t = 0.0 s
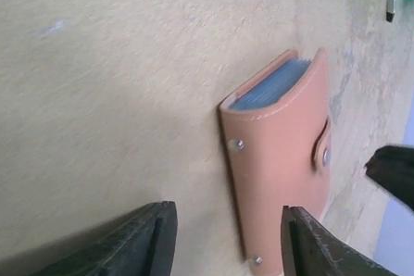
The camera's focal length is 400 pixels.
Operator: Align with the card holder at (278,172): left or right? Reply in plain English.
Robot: The answer is right.
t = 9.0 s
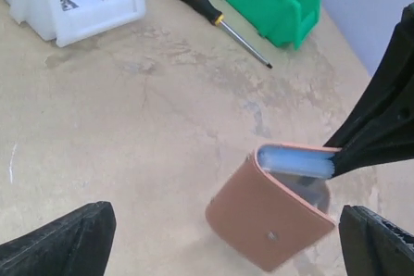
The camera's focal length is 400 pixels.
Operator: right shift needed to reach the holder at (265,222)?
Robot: yes
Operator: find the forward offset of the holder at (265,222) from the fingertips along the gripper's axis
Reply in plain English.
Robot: I'd say 2.7 in.
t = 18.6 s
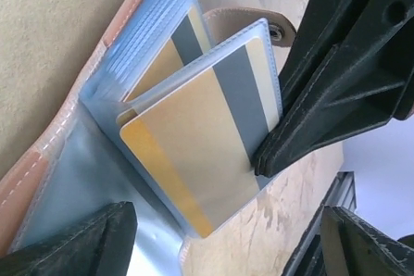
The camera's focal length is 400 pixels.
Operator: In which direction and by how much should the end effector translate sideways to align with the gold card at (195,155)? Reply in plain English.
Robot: It's 0.4 in to the left.
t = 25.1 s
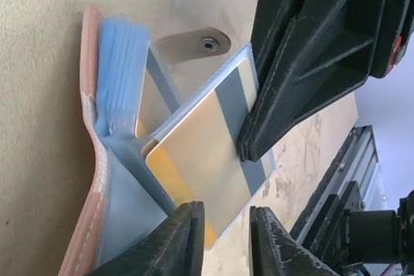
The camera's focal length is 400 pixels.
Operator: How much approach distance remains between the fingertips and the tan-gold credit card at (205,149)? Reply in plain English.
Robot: The tan-gold credit card at (205,149): 0.8 in.
